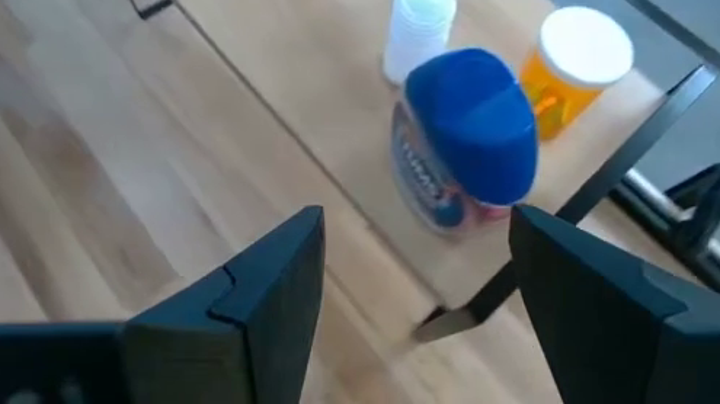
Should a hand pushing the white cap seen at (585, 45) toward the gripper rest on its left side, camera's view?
No

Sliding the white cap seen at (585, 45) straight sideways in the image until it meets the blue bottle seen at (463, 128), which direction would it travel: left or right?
Left

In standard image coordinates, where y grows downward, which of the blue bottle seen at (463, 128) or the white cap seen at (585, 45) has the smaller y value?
The white cap

